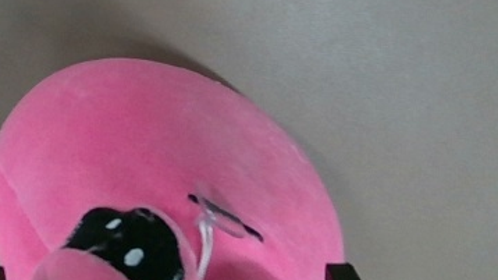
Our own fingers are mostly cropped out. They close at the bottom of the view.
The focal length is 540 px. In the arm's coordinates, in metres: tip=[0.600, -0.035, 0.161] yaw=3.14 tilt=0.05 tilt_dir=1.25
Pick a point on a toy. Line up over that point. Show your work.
Toy: pixel (166, 233)
Where the gripper would land: (166, 274)
Error right in the picture ≈ -0.001 m
Error up in the picture ≈ 0.010 m
Picture right, in the arm's axes = (cos(yaw), sin(yaw)) = (cos(3.14), sin(3.14)) = (-1.000, 0.002)
Picture up, in the arm's axes = (-sin(yaw), cos(yaw)) = (-0.002, -1.000)
Move = error right × picture right + error up × picture up = -0.001 × (-1.000, 0.002) + 0.010 × (-0.002, -1.000) = (0.001, -0.010) m
Target = tip + move = (0.600, -0.035) + (0.001, -0.010) = (0.601, -0.045) m
Length of the move = √(0.001² + (-0.010)²) = 0.010 m
Lined up before the move (within 0.02 m)? 0.010 < 0.02, so yes
